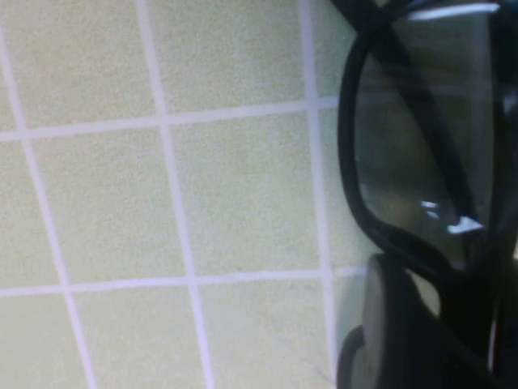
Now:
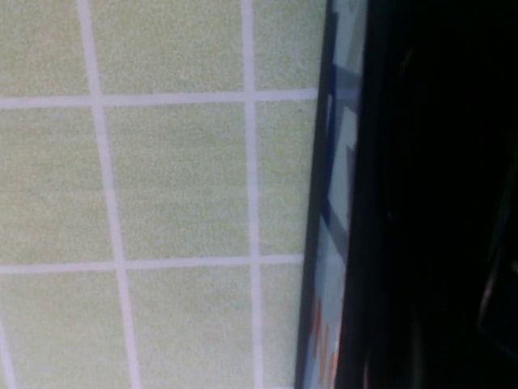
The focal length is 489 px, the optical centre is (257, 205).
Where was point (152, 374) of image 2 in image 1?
out of view
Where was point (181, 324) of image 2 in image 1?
out of view
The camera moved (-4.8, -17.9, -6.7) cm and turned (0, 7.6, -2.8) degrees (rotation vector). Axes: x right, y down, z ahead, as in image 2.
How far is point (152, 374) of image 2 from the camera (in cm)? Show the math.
Same point in image 1: out of view, so can't triangulate
Depth ~ 16.3 cm
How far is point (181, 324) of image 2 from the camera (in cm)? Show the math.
Same point in image 1: out of view, so can't triangulate
Depth ~ 15.7 cm
